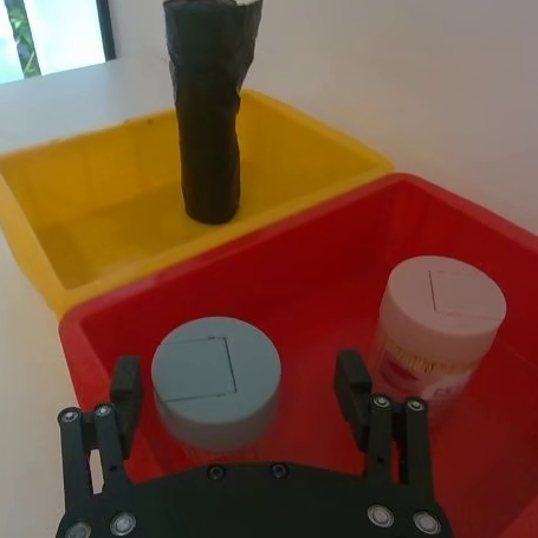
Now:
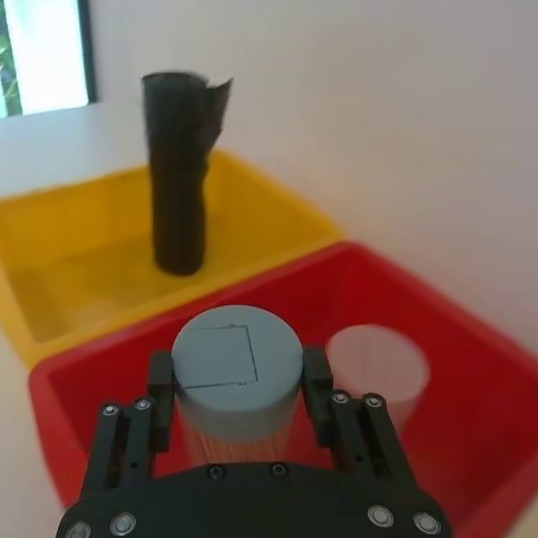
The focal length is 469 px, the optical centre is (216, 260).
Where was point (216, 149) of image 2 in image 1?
[248, 87]
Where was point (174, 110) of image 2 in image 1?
[200, 33]
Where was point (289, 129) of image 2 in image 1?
[323, 62]
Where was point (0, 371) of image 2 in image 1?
[31, 327]
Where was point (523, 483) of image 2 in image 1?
out of view
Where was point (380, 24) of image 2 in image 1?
out of view
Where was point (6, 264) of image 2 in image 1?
[31, 219]
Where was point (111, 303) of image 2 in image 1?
[142, 254]
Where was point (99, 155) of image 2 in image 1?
[121, 109]
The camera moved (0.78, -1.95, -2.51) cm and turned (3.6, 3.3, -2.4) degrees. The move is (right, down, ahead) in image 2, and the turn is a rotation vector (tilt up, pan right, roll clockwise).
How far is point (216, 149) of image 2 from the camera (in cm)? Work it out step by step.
Match in image 1: (248, 87)
Lens distortion: small
With the camera's turn undone = (248, 87) rotated by (-3.6, -3.3, 2.4) degrees = (227, 121)
Parallax in y = 121 - 149 = -28 px
Pixels from centre = 121 - 260 = -139 px
Depth = (focal length × move down - pixels from centre × move ahead) / parallax = (469 × (-1.95) - (-139) × (-2.51)) / (-28) = (-914.55 - 348.89) / (-28) = -1263.44 / (-28) = 45.1 cm
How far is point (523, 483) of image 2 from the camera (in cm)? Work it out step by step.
Match in image 1: out of view, so can't triangulate
Depth by eye ≈ 20.0 cm
